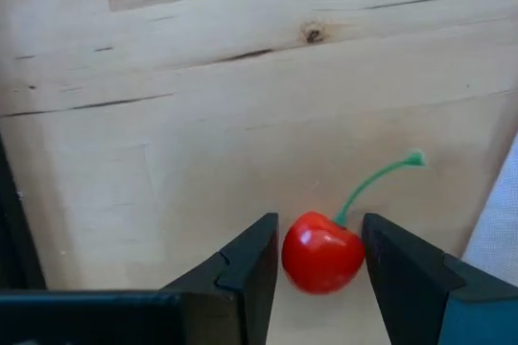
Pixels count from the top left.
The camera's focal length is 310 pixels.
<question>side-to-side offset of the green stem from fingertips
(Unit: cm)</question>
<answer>Right: 3 centimetres</answer>
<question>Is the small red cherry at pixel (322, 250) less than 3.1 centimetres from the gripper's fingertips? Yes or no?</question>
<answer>Yes</answer>
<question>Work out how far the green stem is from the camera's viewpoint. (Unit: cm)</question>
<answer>11 centimetres</answer>
